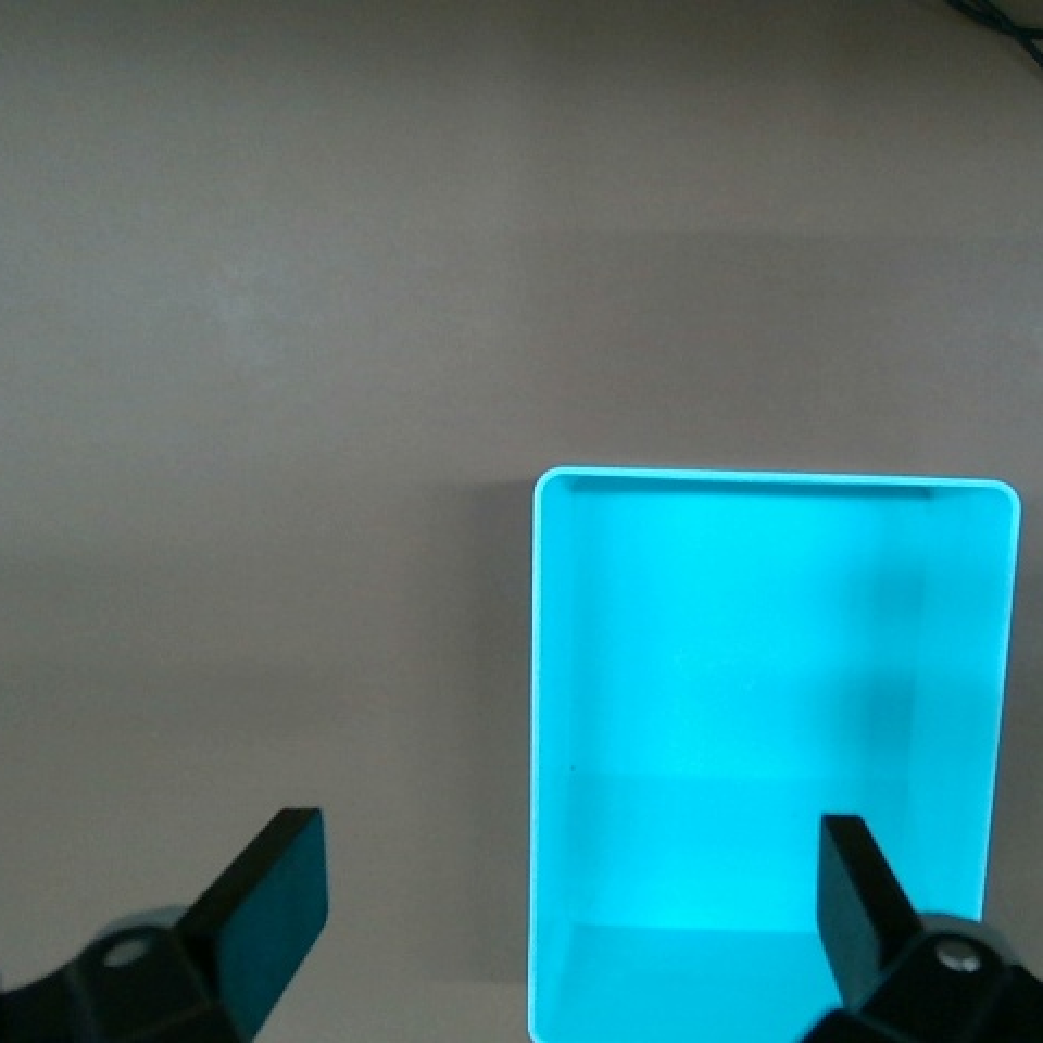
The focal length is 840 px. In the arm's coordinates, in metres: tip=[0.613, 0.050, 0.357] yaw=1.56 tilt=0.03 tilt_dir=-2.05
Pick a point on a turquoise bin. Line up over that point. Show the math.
Turquoise bin: pixel (772, 650)
Where the gripper would land: (625, 561)
Gap right in the picture ≈ 0.091 m
Gap up in the picture ≈ -0.057 m
Picture right, in the arm's axes = (cos(yaw), sin(yaw)) = (cos(1.56), sin(1.56)) = (0.011, 1.000)
Picture up, in the arm's axes = (-sin(yaw), cos(yaw)) = (-1.000, 0.011)
Move = gap right * picture right + gap up * picture up = 0.091 * (0.011, 1.000) + (-0.057) * (-1.000, 0.011) = (0.058, 0.090) m
Goal = tip + move = (0.613, 0.050) + (0.058, 0.090) = (0.671, 0.140) m
Distance to move = sqrt(0.058^2 + 0.090^2) = 0.107 m
Lined up before the move (within 0.02 m)? 0.107 >= 0.02, so no
